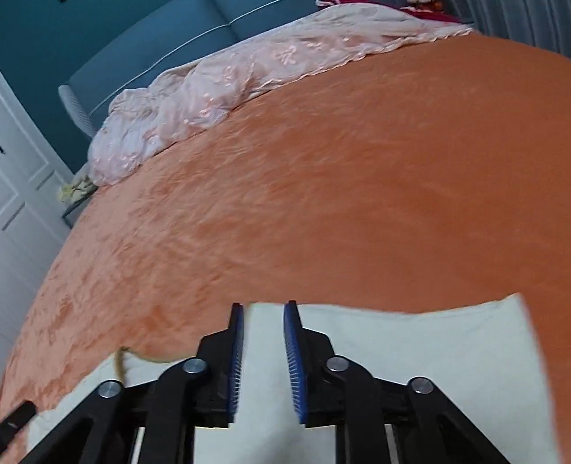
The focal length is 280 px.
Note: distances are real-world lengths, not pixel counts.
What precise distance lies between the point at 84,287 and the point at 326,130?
1.799 feet

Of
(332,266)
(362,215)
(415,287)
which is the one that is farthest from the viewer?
(362,215)

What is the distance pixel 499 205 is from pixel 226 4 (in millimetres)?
1440

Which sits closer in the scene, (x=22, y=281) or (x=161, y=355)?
(x=161, y=355)

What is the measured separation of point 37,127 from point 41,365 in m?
1.836

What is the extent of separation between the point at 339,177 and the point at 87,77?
154.4 cm

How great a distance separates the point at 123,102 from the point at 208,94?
1.655 feet

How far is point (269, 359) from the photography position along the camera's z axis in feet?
0.558

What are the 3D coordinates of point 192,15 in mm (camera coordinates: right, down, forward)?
(-422, -1075, 1019)

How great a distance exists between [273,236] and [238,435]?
0.702 feet

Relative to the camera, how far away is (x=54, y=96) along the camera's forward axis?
1.154 meters

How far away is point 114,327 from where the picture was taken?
1.042 feet

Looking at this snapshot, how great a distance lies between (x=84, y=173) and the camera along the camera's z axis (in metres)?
1.277

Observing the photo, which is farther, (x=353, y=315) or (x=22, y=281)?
(x=22, y=281)

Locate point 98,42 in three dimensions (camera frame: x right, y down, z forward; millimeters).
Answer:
(-1005, -1087, 1034)

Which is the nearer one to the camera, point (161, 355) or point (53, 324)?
point (161, 355)

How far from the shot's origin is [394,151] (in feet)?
1.115

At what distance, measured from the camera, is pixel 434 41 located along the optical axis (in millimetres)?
730

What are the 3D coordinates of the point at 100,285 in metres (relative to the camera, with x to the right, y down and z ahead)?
(-0.329, 0.093, 0.417)

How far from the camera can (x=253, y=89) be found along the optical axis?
0.869 metres

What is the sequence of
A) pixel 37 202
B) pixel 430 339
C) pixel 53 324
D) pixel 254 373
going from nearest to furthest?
pixel 430 339 → pixel 254 373 → pixel 53 324 → pixel 37 202

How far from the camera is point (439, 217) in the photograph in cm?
23.7

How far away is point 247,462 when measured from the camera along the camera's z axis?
4.98 inches
